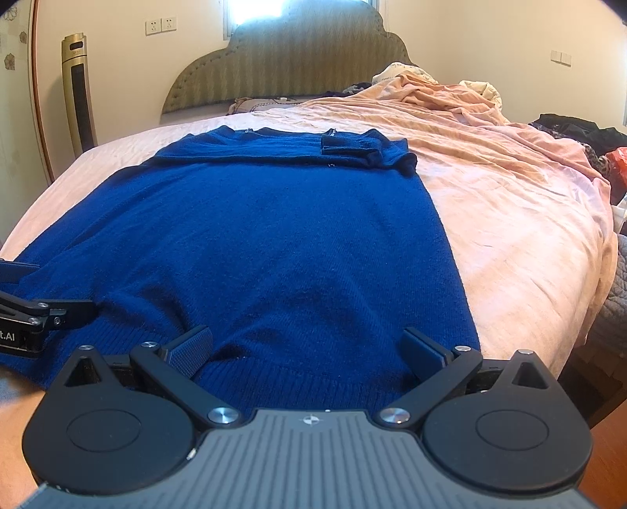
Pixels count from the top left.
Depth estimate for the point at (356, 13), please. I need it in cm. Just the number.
144.1
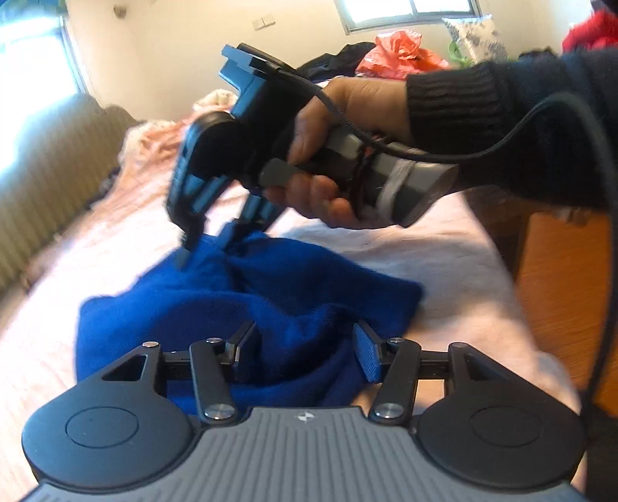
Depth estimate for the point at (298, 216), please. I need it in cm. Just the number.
31.2
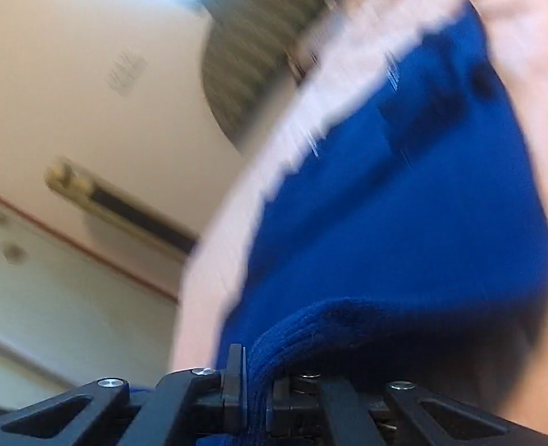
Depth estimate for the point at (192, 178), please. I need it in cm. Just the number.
177.1
